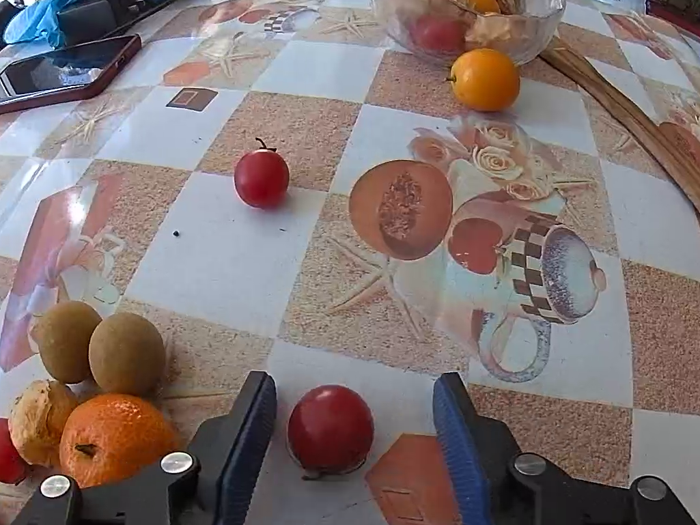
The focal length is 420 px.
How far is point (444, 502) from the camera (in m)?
0.108
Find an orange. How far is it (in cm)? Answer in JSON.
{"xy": [483, 78], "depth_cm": 18.2}
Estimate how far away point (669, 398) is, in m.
0.120
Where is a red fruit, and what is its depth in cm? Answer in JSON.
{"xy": [332, 429], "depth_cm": 10.5}
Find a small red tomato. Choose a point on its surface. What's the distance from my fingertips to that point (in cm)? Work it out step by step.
Where the fingertips would meet: pixel (357, 391), depth ≈ 12.9 cm
Small red tomato: pixel (259, 171), depth ≈ 15.2 cm
Ahead = object depth - fingertip depth = 15.2 - 12.9 = 2.3 cm
Right of the fingertips ≈ -3.6 cm
Down from the fingertips ≈ -7.6 cm
Straight-line distance = √(ahead² + right² + down²) = √(2.3² + (-3.6)² + (-7.6)²) = 8.7 cm
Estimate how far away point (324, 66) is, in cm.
22.3
